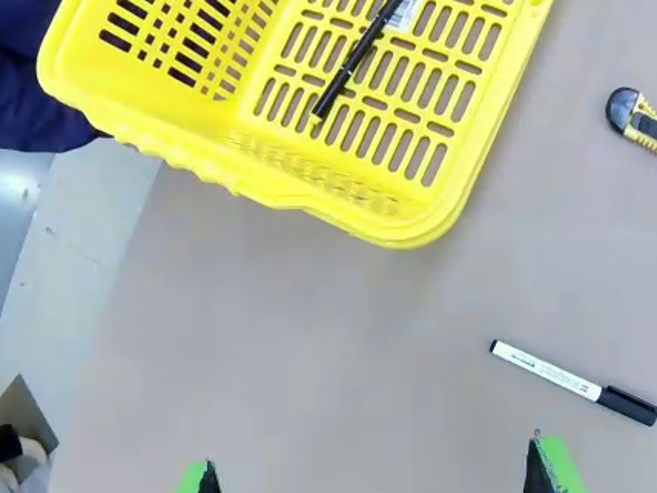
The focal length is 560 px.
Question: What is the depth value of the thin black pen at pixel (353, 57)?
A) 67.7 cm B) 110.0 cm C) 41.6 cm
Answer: C

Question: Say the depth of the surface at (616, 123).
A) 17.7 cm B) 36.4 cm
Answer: B

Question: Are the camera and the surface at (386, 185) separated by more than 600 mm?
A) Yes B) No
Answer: B

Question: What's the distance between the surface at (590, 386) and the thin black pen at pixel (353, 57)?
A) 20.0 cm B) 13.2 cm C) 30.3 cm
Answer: C

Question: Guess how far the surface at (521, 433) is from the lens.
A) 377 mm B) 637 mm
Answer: A

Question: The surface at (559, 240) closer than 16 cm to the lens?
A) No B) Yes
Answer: A

